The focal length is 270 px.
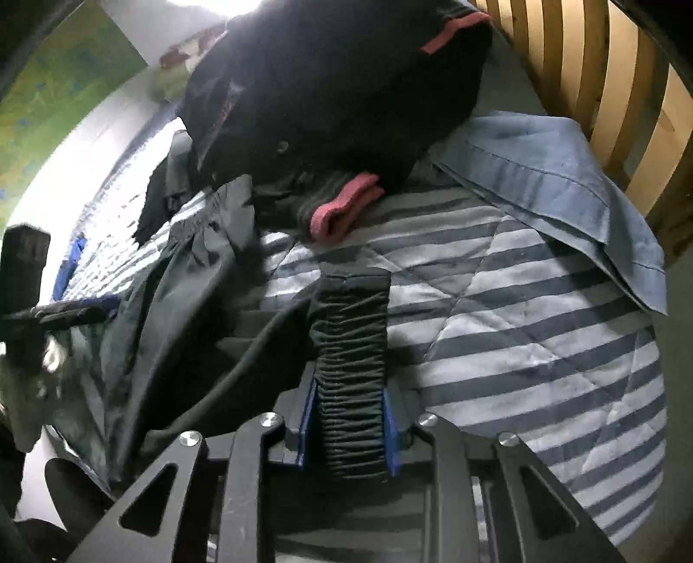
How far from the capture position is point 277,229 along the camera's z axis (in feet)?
0.641

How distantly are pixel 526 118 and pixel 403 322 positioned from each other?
0.537ft

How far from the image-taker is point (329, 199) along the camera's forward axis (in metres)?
0.164

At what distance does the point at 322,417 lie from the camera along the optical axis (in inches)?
3.65

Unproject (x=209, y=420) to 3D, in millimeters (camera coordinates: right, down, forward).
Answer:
(-69, 60, 112)

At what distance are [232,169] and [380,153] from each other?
0.441 ft

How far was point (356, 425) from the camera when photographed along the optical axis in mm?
90

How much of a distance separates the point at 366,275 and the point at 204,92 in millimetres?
292

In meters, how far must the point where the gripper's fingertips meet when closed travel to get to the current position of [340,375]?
0.031

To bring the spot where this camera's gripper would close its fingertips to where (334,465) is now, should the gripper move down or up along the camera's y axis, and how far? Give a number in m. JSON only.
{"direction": "down", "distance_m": 0.025}

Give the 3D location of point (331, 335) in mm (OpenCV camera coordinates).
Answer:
(-6, 14, 106)

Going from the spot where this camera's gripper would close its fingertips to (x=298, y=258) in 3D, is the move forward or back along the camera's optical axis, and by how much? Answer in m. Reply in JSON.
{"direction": "forward", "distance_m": 0.050}

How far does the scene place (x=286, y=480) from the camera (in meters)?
0.065

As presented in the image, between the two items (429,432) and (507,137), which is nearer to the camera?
(429,432)

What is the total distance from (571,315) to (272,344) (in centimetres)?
16.4

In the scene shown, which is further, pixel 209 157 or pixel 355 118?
pixel 209 157

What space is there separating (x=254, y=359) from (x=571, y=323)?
0.172 m

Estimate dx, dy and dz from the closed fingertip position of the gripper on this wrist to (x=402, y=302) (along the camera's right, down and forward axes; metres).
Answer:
(0.030, -0.035, 0.019)

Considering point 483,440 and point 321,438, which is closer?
point 483,440

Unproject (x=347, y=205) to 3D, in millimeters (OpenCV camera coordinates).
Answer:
(0, -59, 159)

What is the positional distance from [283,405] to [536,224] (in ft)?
0.526

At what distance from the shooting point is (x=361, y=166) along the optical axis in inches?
6.98

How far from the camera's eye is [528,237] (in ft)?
0.431

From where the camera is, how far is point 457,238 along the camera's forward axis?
15.0 centimetres

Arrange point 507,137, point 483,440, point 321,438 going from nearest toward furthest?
1. point 483,440
2. point 321,438
3. point 507,137

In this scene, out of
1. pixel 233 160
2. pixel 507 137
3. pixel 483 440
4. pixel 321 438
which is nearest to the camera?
pixel 483 440

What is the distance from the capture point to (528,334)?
0.386 ft
